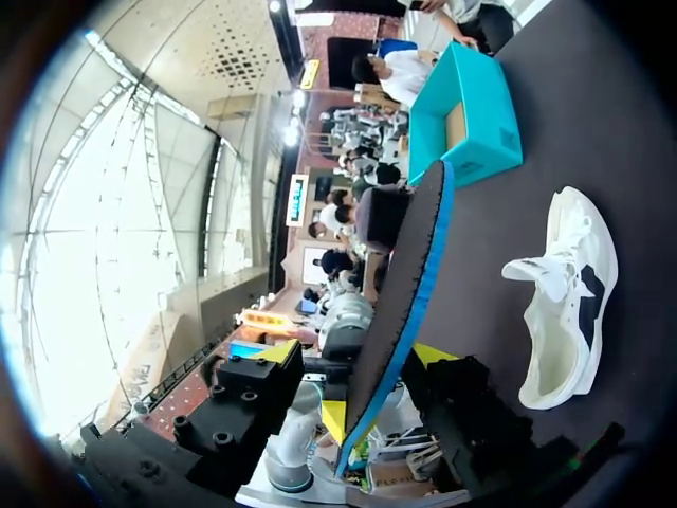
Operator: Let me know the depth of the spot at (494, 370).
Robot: ~35.6 cm
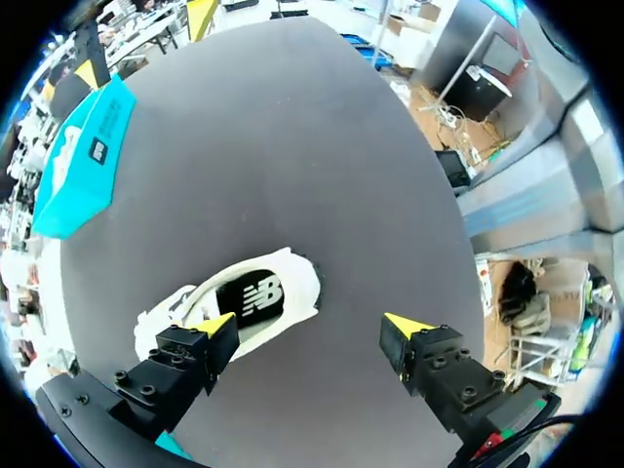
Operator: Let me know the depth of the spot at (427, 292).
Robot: ~26.5 cm
